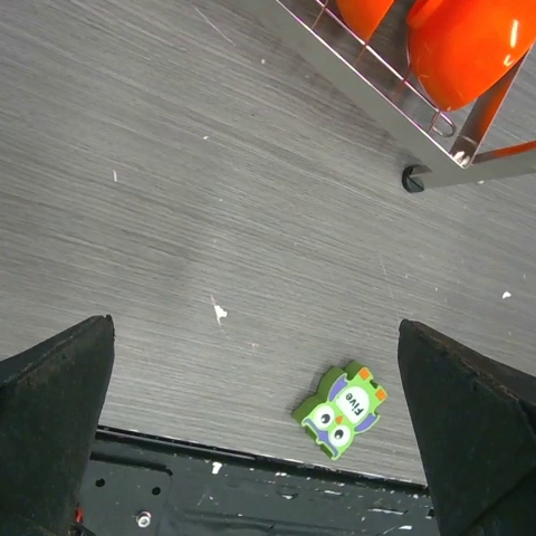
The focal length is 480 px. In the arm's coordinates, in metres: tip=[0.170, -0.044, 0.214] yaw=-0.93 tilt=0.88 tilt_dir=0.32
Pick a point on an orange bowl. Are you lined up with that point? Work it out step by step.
Orange bowl: at (474, 36)
Going straight down, the gripper lands at: (154, 281)
Offset right in the picture ≈ 0.170 m
Offset up in the picture ≈ 0.149 m
Picture right, in the arm's axes = (cos(yaw), sin(yaw)) = (cos(-0.93), sin(-0.93)) = (0.598, -0.802)
Picture up, in the arm's axes = (-sin(yaw), cos(yaw)) = (0.802, 0.598)
Move = offset right × picture right + offset up × picture up = 0.170 × (0.598, -0.802) + 0.149 × (0.802, 0.598) = (0.221, -0.047) m
Target = tip + move = (0.170, -0.044) + (0.221, -0.047) = (0.391, -0.091) m
Distance to move = √(0.221² + (-0.047)²) = 0.226 m
Lined up (within 0.02 m)? 0.226 ≥ 0.02, so no
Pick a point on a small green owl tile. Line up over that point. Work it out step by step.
Small green owl tile: at (336, 413)
Going straight down, the gripper lands at: (154, 281)
Offset right in the picture ≈ 0.138 m
Offset up in the picture ≈ -0.107 m
Picture right, in the arm's axes = (cos(yaw), sin(yaw)) = (cos(-0.93), sin(-0.93)) = (0.598, -0.802)
Picture up, in the arm's axes = (-sin(yaw), cos(yaw)) = (0.802, 0.598)
Move = offset right × picture right + offset up × picture up = 0.138 × (0.598, -0.802) + (-0.107) × (0.802, 0.598) = (-0.003, -0.175) m
Target = tip + move = (0.170, -0.044) + (-0.003, -0.175) = (0.167, -0.219) m
Distance to move = √((-0.003)² + (-0.175)²) = 0.175 m
Lined up to begin with (within 0.02 m)? 0.175 ≥ 0.02, so no
